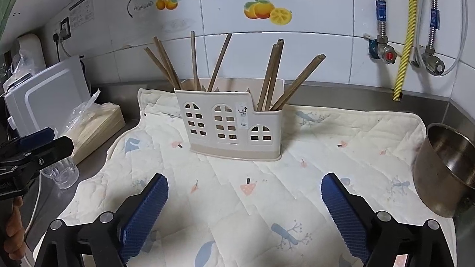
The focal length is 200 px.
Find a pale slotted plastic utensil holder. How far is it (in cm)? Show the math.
Position in the image: (222, 122)
Opposite edges: (228, 78), (228, 157)
Apparent span = 157 - 78 = 79 px
Real span ≈ 15.4 cm
Distance from the camera = focal length * real span / apparent span = 200 * 15.4 / 79 = 39.0 cm
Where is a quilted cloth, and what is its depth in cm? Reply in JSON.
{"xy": [244, 242], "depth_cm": 23.6}
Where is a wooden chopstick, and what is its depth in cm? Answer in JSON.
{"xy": [319, 59], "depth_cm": 23.8}
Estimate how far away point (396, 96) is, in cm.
35.6
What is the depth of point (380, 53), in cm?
29.8
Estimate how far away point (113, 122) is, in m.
0.511
